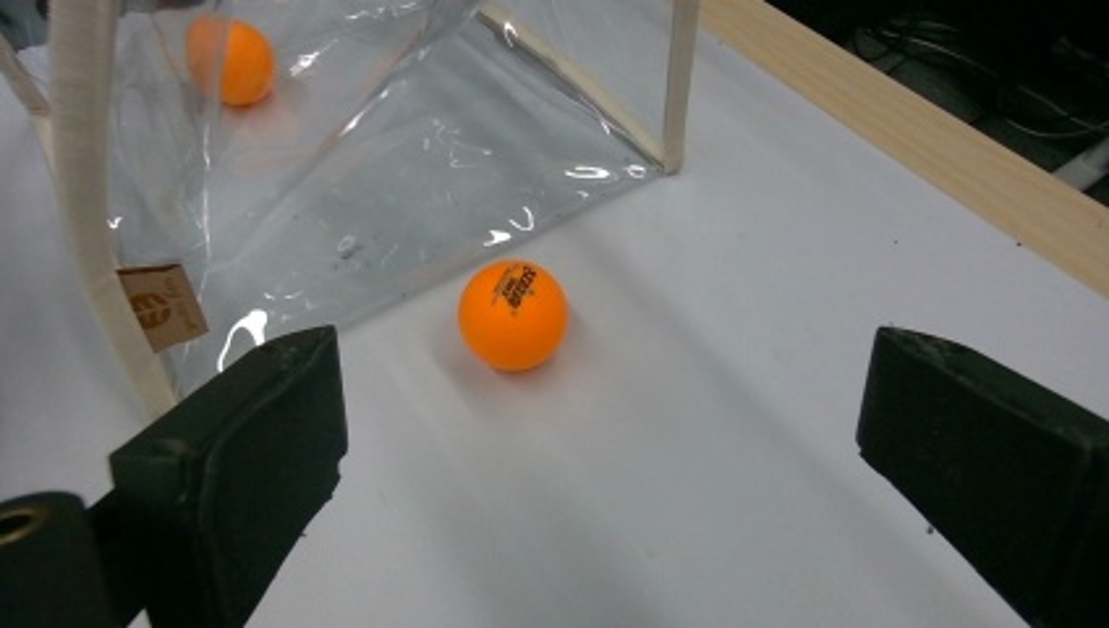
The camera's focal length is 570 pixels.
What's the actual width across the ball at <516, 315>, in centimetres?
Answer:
3.9
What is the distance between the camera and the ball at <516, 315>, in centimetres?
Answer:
19.1
